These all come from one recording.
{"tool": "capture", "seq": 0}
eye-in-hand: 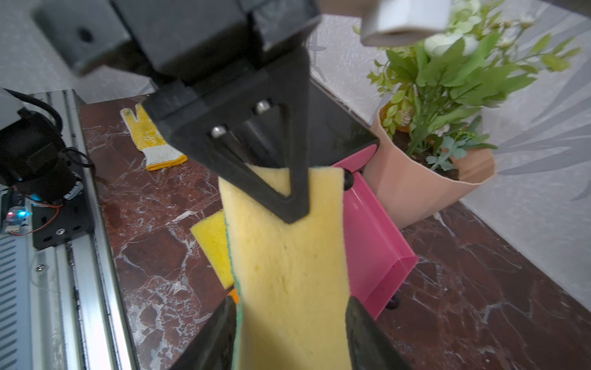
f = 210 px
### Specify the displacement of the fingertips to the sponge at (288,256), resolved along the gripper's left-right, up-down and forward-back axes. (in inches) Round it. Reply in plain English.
Estimate: 0 inches to the left, 0 inches up and 1 inch forward.

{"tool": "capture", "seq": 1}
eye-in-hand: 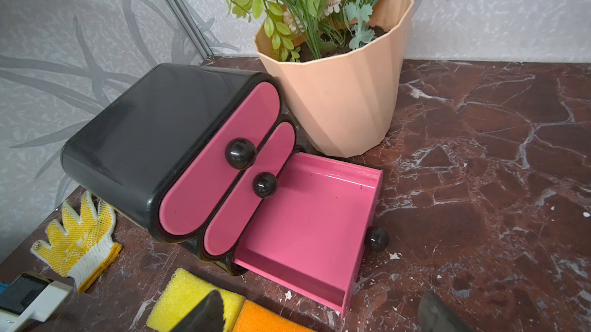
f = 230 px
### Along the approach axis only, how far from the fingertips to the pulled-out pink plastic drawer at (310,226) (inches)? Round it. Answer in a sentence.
The pulled-out pink plastic drawer at (310,226) is 8 inches ahead.

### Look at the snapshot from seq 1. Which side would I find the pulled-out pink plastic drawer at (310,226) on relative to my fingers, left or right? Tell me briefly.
Left, no doubt.

